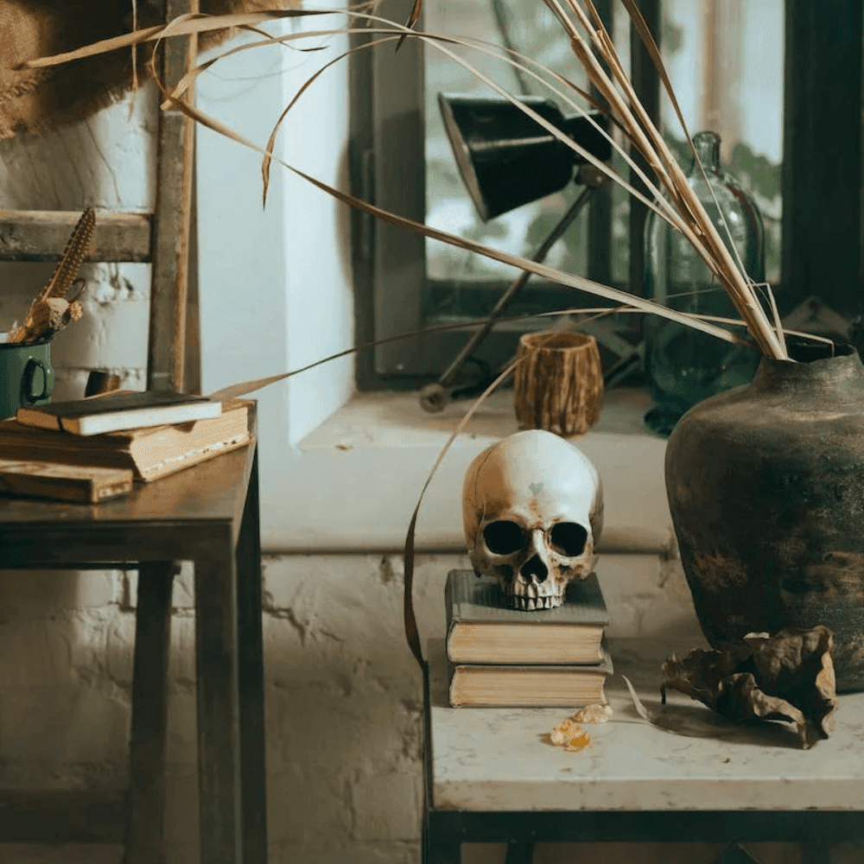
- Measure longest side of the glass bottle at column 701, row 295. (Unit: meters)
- 0.35 meters
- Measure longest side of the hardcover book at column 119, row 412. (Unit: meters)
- 0.19 meters
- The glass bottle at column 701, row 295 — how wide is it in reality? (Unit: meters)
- 0.13 meters
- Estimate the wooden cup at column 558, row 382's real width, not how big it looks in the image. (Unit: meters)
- 0.10 meters
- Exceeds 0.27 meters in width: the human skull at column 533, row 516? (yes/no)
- no
